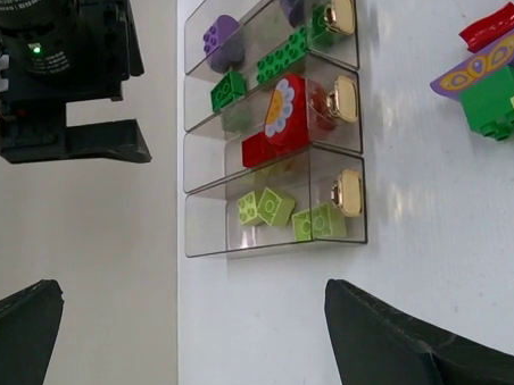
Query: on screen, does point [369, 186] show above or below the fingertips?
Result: In the picture, point [369, 186] is above the fingertips.
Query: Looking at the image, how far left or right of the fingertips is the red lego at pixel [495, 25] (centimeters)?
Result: 20.0 centimeters right, approximately.
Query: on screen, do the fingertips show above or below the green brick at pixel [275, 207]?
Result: The fingertips appear below the green brick at pixel [275, 207] in the camera image.
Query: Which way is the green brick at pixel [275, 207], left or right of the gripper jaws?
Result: It's right for the green brick at pixel [275, 207].
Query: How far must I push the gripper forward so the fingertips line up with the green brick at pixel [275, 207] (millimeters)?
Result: 239 millimeters in the pointing direction.
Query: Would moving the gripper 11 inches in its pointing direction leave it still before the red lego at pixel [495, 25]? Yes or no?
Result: no
